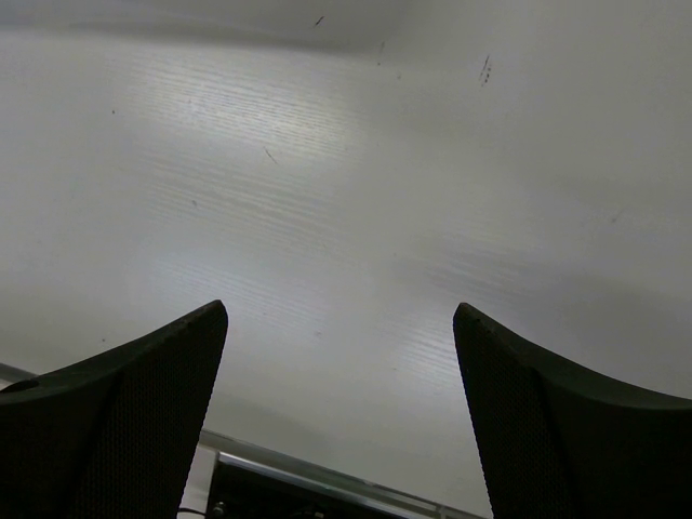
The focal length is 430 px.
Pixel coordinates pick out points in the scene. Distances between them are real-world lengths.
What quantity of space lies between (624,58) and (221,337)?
29.1 centimetres

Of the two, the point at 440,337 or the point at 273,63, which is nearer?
the point at 273,63

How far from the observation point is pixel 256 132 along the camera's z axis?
0.310 m

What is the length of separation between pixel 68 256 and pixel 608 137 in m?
0.424

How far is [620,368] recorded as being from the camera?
0.306m

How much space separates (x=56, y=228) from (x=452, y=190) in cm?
32.4

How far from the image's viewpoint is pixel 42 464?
6.4 cm

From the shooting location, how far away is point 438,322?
12.61 inches

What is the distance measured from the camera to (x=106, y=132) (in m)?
0.327

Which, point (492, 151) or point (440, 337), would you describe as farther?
point (440, 337)

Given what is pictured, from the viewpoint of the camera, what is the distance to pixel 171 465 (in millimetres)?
106

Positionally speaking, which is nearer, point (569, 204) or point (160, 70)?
point (569, 204)

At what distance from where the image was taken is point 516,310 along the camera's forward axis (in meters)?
0.309

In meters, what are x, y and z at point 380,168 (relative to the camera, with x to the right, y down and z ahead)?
(0.017, -0.063, 0.302)

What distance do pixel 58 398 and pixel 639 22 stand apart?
0.339m

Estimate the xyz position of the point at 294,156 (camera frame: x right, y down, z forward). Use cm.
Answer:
(-4.4, -7.3, 30.9)

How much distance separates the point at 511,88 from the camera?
278 mm

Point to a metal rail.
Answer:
(324,476)
